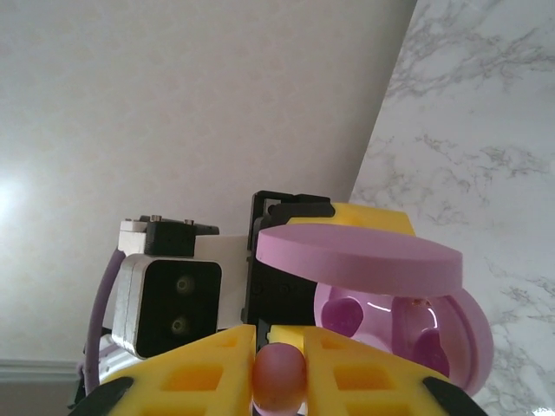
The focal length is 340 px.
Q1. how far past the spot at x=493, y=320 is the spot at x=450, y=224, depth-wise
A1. 3.4 in

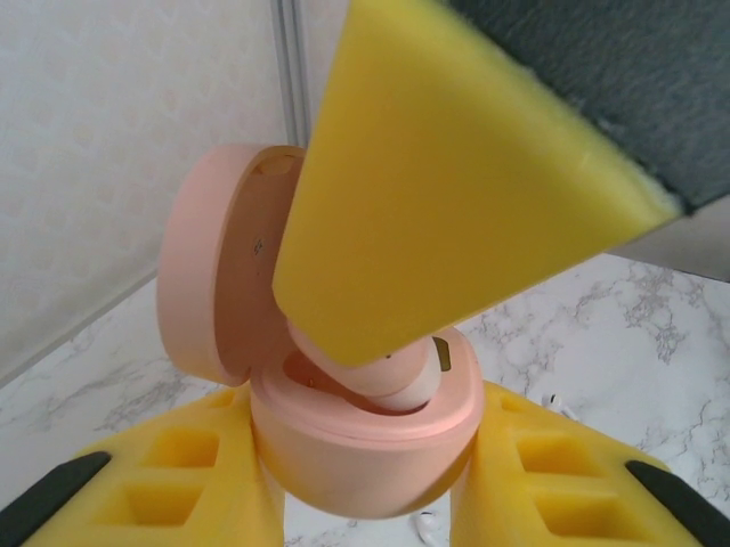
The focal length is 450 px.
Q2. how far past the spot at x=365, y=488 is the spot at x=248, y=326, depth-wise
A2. 0.8 in

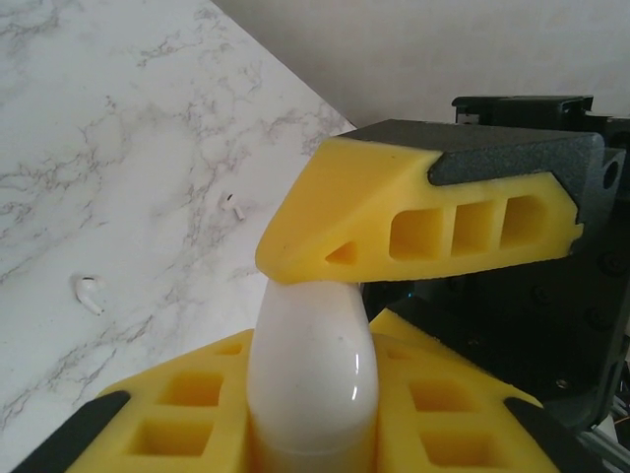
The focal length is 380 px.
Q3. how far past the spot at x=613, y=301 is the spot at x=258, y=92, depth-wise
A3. 17.7 in

